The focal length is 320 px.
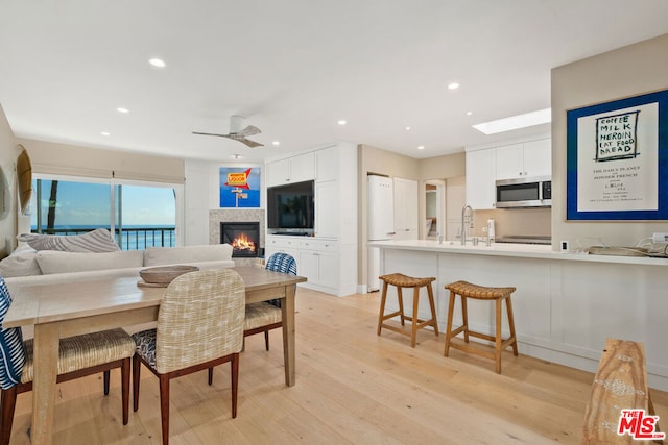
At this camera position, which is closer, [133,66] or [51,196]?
[133,66]

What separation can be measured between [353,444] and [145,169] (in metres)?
6.15

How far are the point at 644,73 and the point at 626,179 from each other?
75cm

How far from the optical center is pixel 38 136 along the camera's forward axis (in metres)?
4.79

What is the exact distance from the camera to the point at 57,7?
1902 mm

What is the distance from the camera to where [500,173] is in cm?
500

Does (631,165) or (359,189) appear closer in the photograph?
(631,165)

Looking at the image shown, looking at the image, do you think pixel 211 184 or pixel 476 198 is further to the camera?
pixel 211 184

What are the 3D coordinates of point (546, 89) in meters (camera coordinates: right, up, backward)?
(2.02, 1.27, -3.05)

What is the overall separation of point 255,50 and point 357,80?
934 mm

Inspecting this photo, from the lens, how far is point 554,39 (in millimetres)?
2229

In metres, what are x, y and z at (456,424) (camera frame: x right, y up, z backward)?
(0.69, -1.13, -1.80)

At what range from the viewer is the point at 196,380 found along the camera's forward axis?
234 cm

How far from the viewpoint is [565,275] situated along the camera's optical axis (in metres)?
2.49

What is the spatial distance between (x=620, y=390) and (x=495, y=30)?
2115mm

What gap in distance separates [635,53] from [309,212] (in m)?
4.19

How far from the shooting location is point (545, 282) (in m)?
2.60

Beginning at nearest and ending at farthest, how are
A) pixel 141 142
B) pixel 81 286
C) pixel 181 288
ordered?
pixel 181 288 < pixel 81 286 < pixel 141 142

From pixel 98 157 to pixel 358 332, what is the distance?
5398mm

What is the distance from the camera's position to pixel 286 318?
2.25 m

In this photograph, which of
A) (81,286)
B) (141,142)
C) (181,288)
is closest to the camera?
(181,288)

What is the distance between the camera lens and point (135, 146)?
538 centimetres

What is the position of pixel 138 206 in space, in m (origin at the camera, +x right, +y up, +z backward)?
(-3.80, 0.30, -6.25)
